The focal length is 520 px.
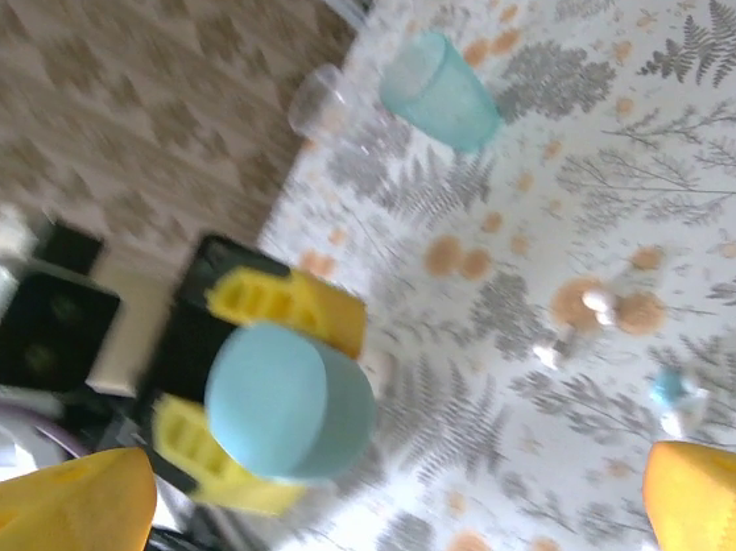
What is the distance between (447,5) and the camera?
63.1 cm

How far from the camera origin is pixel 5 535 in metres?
0.065

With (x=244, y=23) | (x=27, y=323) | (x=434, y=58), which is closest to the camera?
(x=27, y=323)

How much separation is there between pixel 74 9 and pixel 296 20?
30.5 centimetres

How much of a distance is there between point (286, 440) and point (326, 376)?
20 mm

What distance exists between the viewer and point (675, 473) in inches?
3.23

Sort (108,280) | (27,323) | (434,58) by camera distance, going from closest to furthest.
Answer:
(27,323) → (108,280) → (434,58)

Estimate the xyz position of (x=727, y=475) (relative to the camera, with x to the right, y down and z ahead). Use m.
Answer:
(0.053, 0.030, 0.073)

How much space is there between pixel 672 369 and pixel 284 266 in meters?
0.246

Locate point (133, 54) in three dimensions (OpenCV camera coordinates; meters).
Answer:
(-0.309, -0.292, 0.690)

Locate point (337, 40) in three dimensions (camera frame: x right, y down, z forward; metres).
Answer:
(-0.051, -0.390, 0.852)

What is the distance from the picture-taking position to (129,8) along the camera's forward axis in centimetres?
67.7

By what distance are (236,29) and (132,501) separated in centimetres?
79.3

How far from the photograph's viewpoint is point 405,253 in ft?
1.681

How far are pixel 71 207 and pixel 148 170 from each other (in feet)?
0.355

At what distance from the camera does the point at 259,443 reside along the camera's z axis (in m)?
0.141

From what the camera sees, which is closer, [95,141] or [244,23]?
[95,141]

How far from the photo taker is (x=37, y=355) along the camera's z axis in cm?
17.4

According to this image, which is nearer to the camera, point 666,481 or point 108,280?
point 666,481

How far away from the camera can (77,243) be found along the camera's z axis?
0.190 m

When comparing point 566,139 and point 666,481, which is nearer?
point 666,481

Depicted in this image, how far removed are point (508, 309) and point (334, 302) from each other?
0.826 ft

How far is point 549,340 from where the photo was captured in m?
0.364
